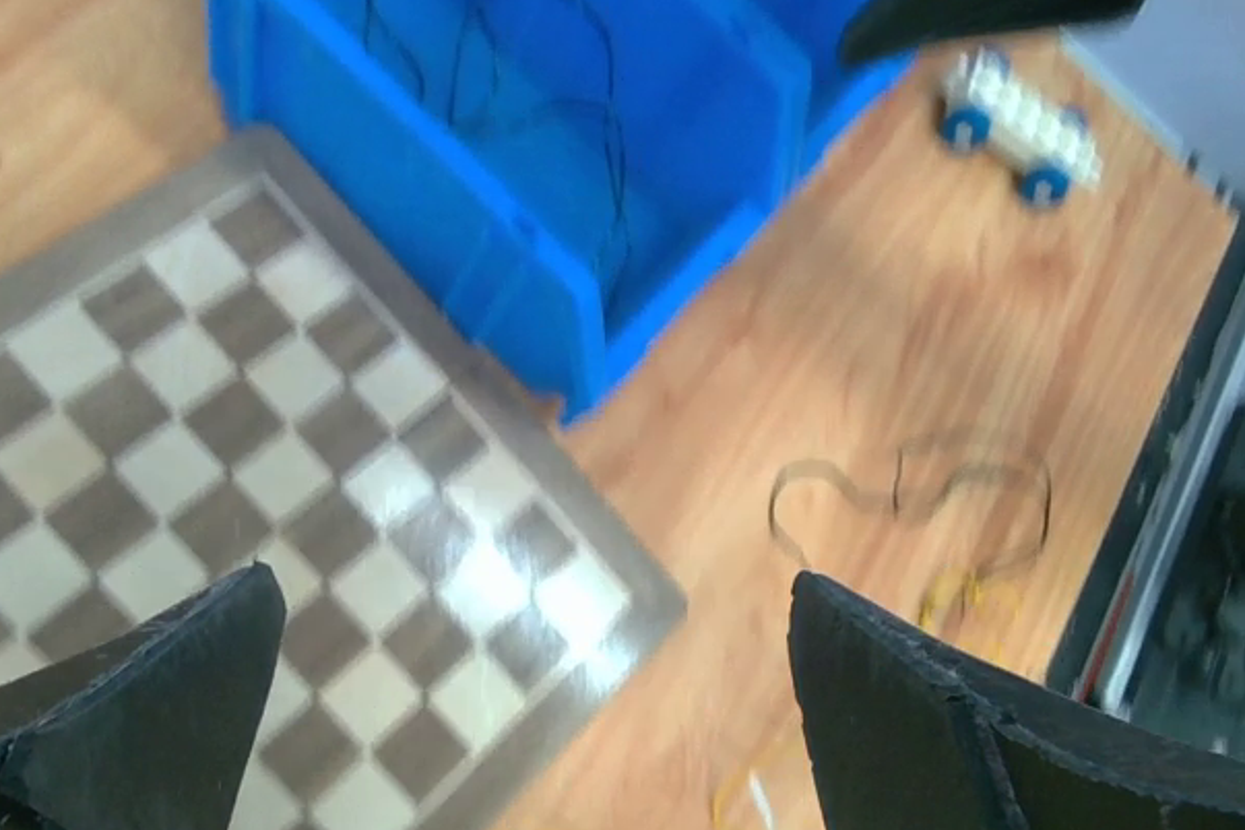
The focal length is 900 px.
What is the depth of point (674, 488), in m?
0.439
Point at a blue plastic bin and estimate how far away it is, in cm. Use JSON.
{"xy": [482, 209], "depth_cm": 31.6}
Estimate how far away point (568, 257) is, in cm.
31.8
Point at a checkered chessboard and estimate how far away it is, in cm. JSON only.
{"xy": [209, 424], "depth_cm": 35.1}
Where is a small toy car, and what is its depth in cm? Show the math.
Pixel: (1000, 116)
Edge pixels: (944, 78), (1094, 185)
Size in pixels = sqrt((1094 - 944)^2 + (185 - 78)^2) = 184 px
Physical size ≈ 11.4 cm
Depth = focal length * physical size / size in pixels = 900 * 11.4 / 184 = 55.8 cm
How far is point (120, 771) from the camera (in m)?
0.091
